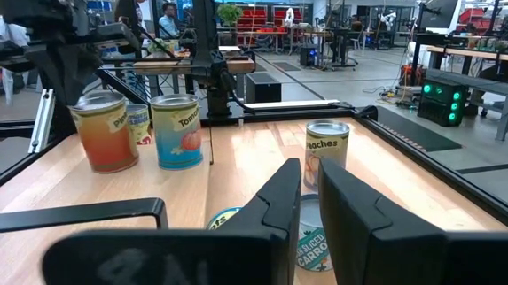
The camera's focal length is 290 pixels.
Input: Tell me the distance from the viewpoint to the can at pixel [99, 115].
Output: 15 in
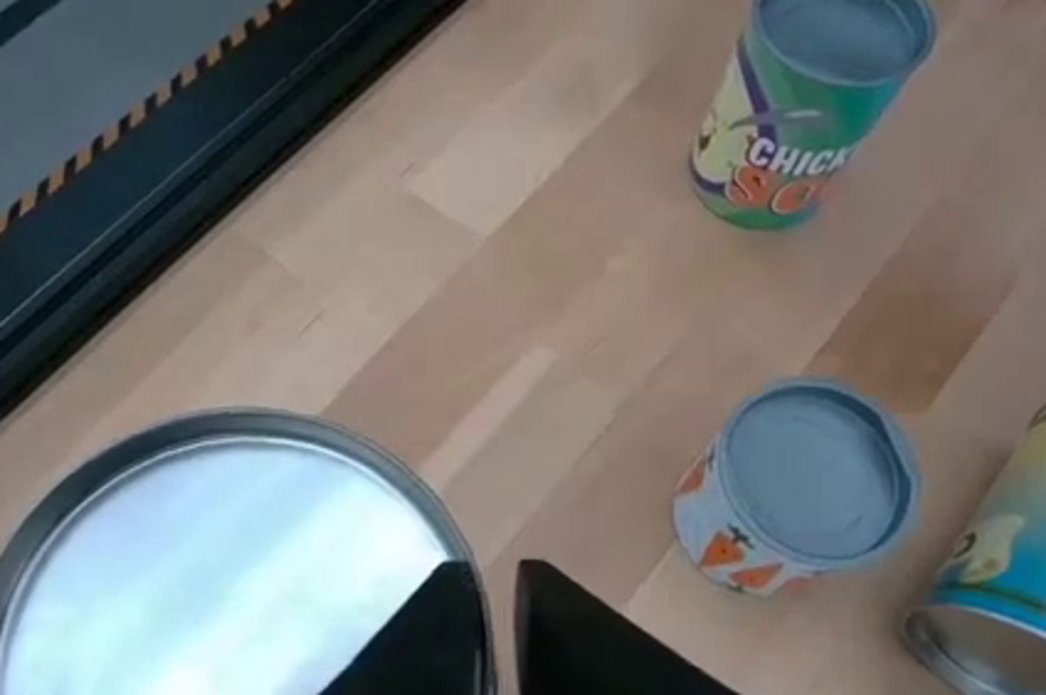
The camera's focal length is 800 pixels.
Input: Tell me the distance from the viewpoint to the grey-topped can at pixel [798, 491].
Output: 10 in
